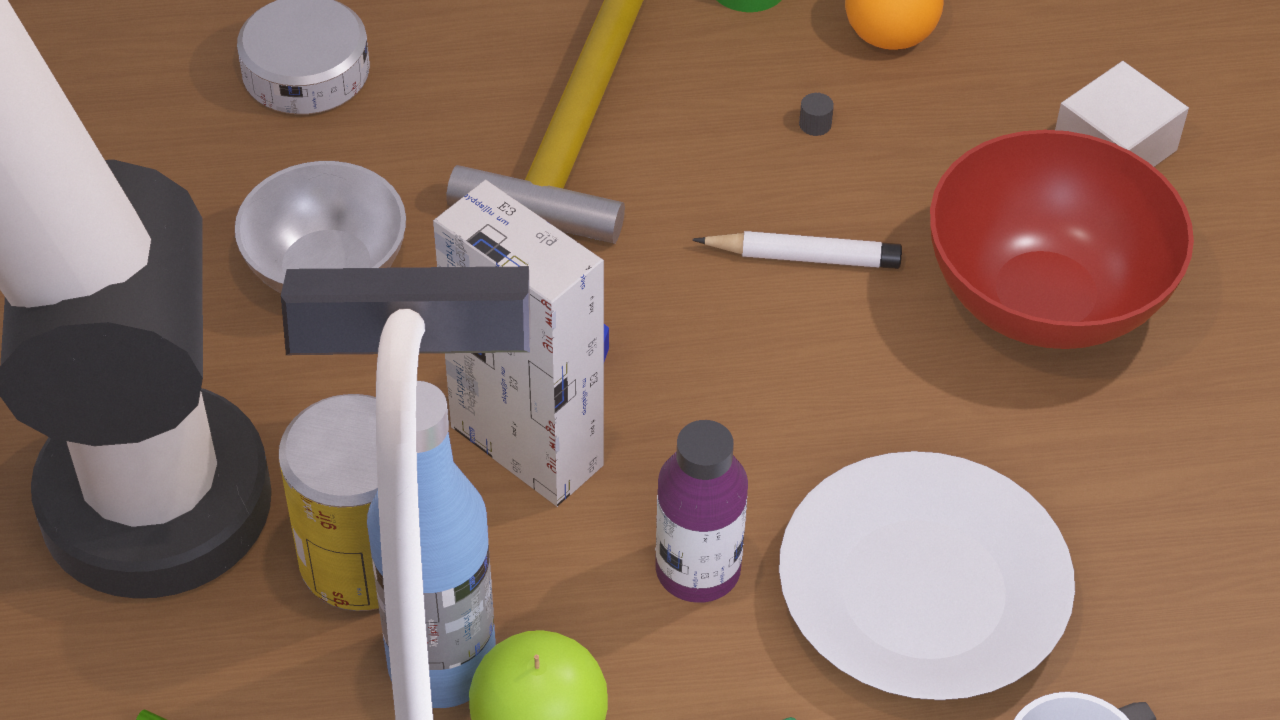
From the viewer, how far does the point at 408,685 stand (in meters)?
0.84

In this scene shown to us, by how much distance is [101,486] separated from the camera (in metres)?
1.26

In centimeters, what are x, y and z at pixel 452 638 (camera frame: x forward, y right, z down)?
(120.1, -9.7, 14.5)

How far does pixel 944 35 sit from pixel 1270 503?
1.376ft

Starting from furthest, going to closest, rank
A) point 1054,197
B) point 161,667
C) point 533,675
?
1. point 1054,197
2. point 161,667
3. point 533,675

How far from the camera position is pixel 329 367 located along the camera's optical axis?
139.8 cm

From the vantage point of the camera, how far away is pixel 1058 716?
116.4cm

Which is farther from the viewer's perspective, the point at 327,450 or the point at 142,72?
the point at 142,72

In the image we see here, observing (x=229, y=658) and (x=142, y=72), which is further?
(x=142, y=72)

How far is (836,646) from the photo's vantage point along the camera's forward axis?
1.26 metres

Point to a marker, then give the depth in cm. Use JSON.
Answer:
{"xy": [809, 249], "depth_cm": 144.3}

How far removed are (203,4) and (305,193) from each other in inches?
8.58

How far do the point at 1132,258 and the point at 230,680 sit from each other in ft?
1.99

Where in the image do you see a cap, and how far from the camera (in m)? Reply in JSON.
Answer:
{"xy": [816, 114], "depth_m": 1.509}

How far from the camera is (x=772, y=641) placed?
4.206ft

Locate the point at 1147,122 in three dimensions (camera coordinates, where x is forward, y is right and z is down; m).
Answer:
(1.477, 0.324, -0.152)

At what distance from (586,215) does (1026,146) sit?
10.95 inches

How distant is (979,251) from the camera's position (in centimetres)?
144.8

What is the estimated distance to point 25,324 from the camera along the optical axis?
1.13m
